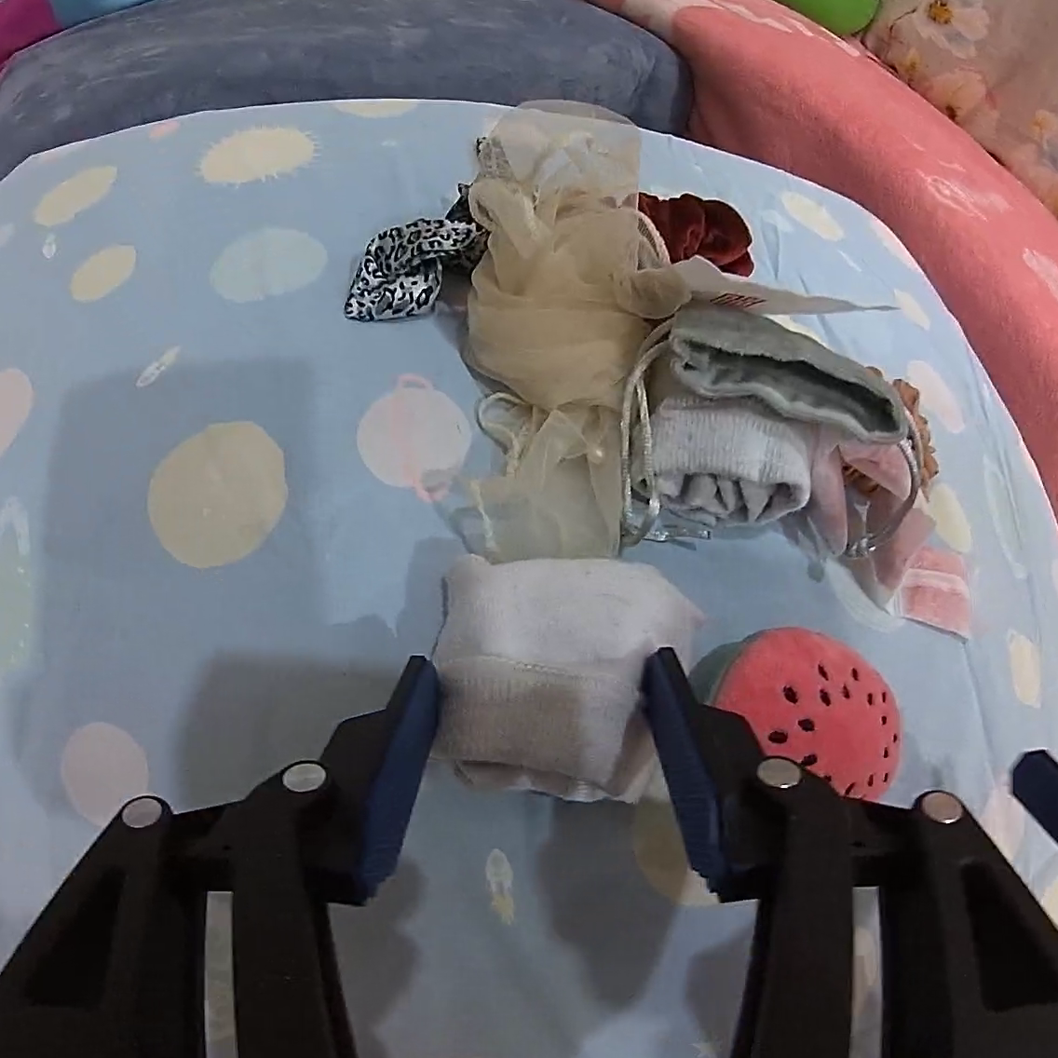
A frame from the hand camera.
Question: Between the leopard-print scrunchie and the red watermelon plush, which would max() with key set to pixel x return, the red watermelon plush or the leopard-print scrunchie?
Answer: The red watermelon plush.

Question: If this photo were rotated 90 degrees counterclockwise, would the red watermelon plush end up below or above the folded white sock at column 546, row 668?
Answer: Above.

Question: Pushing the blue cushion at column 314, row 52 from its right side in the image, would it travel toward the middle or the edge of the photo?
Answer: The edge.

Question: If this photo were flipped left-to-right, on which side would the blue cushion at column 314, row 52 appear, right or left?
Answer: Right.

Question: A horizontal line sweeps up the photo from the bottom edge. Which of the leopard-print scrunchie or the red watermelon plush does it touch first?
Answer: The red watermelon plush.

